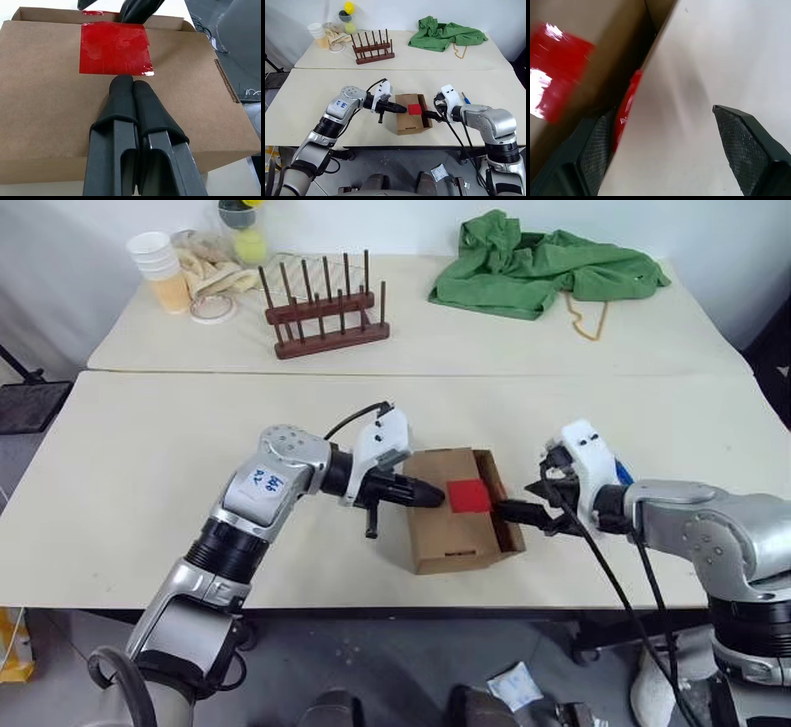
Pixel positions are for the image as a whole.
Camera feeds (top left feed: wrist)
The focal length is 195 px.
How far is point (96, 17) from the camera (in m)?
0.163
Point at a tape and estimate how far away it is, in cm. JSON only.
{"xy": [115, 48], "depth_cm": 13.2}
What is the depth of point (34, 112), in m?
0.096
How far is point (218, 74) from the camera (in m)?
0.131
